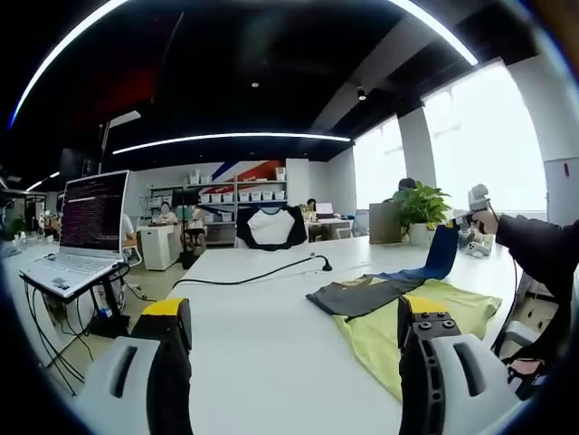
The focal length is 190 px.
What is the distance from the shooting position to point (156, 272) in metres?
2.556

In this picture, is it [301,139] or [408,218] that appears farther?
[301,139]

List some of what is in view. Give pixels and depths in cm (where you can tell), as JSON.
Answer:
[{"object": "garment", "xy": [381, 336], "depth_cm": 25.9}, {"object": "black cable", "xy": [258, 276]}, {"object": "big white table", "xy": [262, 344], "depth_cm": 26.9}, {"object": "blue sleeve", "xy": [441, 254], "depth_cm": 48.2}]

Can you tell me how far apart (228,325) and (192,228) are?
4.075m

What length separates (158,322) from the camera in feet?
0.210

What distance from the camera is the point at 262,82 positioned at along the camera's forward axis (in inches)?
93.68

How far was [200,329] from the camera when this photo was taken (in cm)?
29.4

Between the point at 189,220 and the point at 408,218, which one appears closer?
the point at 408,218

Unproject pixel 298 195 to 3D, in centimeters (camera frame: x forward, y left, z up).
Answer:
(552.7, -6.2, 57.2)

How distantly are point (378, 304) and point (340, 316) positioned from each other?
0.358 ft

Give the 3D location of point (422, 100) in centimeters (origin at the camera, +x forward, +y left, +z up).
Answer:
(210.9, -202.8, 183.0)

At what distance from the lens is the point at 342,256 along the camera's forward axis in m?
0.878

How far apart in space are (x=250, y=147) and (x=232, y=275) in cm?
494.0

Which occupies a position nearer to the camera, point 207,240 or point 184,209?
point 184,209

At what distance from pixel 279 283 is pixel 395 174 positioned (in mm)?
3404

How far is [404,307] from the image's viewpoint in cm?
9.0

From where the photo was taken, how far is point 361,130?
3972 millimetres

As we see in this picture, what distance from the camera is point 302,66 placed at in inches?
79.79
